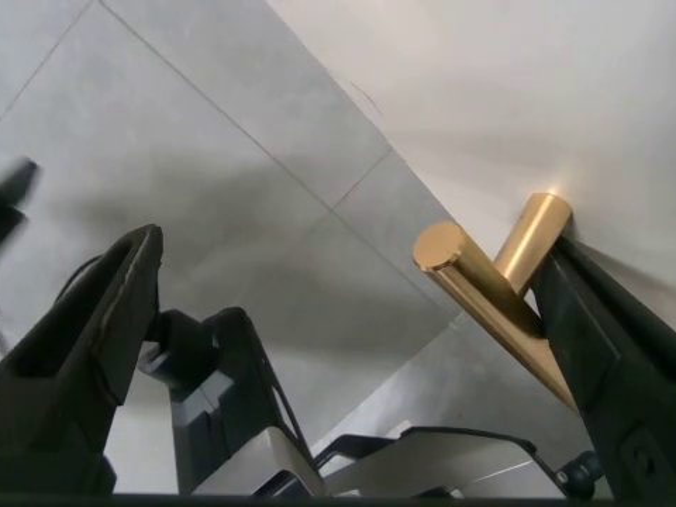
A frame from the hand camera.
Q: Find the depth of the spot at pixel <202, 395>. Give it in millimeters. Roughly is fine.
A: 766
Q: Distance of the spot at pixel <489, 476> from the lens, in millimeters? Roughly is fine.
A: 708
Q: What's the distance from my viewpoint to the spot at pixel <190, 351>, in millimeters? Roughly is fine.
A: 758
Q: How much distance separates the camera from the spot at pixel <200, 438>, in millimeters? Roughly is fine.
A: 708
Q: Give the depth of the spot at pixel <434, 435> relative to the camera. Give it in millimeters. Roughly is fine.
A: 796
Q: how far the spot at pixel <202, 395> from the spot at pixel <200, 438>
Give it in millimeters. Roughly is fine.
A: 79
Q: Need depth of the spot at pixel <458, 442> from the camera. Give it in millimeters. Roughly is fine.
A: 767
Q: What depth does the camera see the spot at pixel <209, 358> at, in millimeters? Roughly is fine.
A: 789
